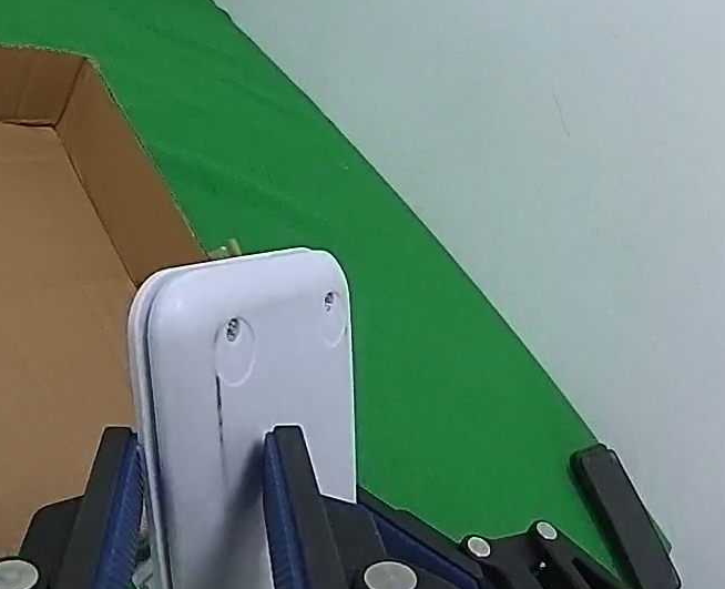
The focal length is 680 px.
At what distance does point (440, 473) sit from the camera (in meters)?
0.51

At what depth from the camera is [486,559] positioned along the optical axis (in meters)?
0.17

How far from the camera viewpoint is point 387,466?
48.0cm

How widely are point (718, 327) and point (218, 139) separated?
1.785ft

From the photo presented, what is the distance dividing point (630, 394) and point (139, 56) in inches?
25.40

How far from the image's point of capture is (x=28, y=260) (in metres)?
0.39

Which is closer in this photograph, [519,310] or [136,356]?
[136,356]

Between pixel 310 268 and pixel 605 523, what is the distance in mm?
555

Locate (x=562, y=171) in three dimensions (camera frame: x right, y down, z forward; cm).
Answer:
(21.9, -12.7, 70.6)

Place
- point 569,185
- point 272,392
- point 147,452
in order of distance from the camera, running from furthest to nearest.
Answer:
point 569,185 → point 272,392 → point 147,452

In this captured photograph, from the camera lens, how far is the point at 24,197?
424 millimetres

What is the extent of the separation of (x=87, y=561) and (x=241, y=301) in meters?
0.06

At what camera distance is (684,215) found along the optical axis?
2.087 feet

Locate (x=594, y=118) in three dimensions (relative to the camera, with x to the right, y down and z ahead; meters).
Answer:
(0.252, -0.179, 0.676)

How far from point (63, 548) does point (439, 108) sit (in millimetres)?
756

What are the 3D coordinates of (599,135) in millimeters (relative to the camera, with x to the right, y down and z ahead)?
(255, -160, 676)

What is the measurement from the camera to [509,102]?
73.0 centimetres

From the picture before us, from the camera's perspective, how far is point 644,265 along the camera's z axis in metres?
0.67

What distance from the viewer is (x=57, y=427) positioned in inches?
13.10

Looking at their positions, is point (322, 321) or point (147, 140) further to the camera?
point (147, 140)

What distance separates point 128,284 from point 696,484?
0.60 meters

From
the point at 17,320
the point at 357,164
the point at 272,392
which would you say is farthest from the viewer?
the point at 357,164

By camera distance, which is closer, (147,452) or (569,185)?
(147,452)
